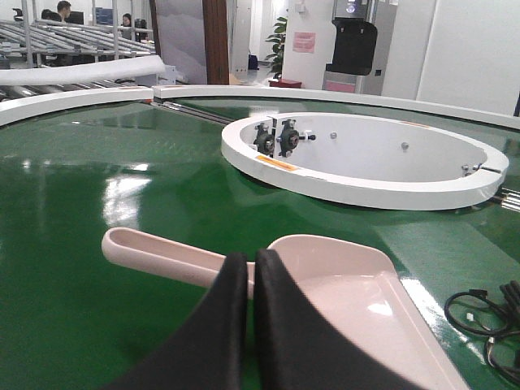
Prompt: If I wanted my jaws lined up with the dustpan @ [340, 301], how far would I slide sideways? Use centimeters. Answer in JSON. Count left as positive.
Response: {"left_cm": -9.4}

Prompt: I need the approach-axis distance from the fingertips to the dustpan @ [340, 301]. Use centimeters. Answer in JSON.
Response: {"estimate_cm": 21.8}

